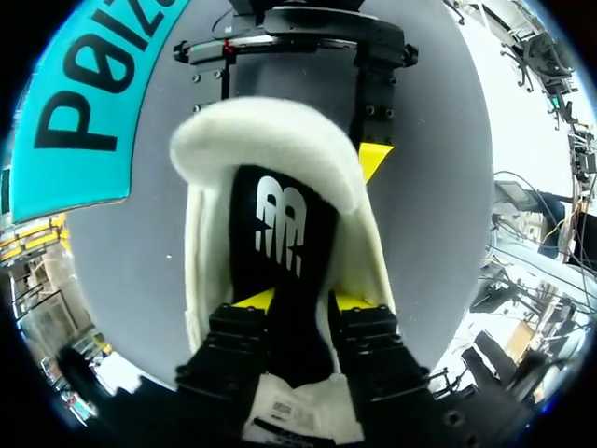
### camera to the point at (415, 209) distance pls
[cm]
About 14.8 centimeters

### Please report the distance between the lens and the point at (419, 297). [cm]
About 16.2 centimeters

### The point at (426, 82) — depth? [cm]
About 12.6 centimeters

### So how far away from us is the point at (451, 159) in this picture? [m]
About 0.139 meters

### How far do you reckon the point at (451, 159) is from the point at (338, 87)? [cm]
About 12.2 centimeters

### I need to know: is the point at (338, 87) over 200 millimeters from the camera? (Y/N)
N

